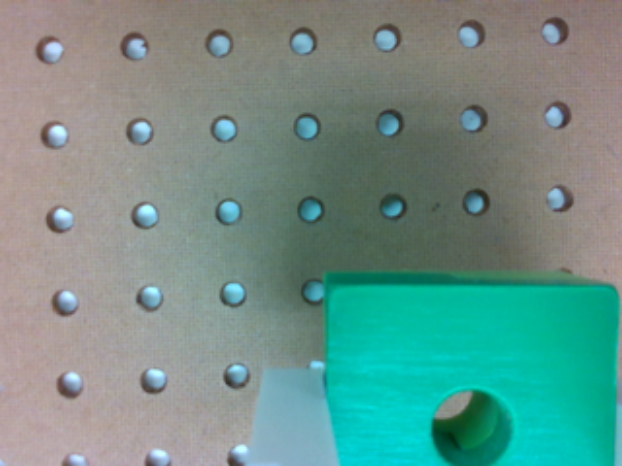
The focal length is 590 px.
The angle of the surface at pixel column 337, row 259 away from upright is 90°.
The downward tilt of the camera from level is 87°.
